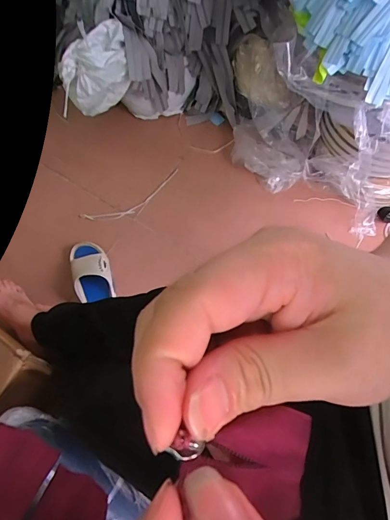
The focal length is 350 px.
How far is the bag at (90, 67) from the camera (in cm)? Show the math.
Edges: (99, 23), (99, 114)
Physical size ≈ 25.3 cm
Apparent size = 114 − 23 = 91 px
Depth = focal length × physical size ÷ apparent size = 350 × 25.3 ÷ 91 = 97.3 cm
